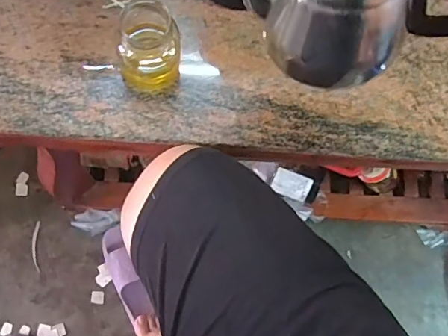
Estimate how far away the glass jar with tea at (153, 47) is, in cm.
51.6
